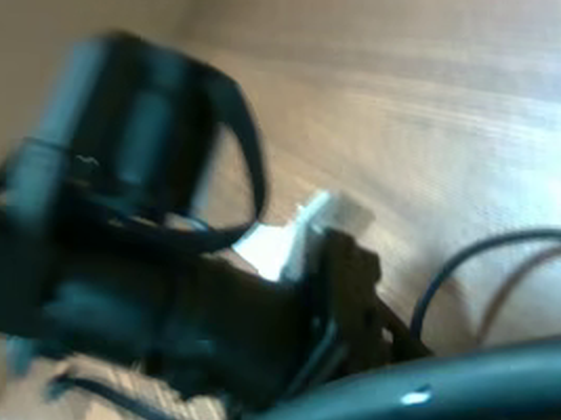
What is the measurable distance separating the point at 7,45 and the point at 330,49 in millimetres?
343

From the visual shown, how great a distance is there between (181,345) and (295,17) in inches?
14.71

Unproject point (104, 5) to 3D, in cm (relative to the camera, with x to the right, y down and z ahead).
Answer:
(-18.1, -20.9, 69.0)

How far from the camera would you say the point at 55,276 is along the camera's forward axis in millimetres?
242

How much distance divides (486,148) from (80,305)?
0.758ft

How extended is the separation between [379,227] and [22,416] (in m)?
0.50

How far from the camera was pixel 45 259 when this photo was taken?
23.9 cm

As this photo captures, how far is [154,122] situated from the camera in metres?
0.25

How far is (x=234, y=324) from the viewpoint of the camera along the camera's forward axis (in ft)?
0.86

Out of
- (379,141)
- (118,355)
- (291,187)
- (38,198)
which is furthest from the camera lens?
(291,187)

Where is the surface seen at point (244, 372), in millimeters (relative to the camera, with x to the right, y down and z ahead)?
(-14, 63, 263)

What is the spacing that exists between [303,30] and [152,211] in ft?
1.07

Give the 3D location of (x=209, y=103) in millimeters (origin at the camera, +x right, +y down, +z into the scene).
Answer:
(-28, -41, 266)

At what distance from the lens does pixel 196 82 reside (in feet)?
0.86

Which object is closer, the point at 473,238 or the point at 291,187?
the point at 473,238

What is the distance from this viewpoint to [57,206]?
24.3cm

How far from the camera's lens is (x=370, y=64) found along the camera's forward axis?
1.545ft

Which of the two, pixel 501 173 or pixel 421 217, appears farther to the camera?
pixel 421 217

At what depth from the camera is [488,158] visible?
37.0 centimetres

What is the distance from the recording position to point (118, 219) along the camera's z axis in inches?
10.20

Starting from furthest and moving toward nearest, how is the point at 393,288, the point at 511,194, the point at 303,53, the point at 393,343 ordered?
the point at 303,53, the point at 393,288, the point at 511,194, the point at 393,343

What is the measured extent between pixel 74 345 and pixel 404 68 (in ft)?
0.93
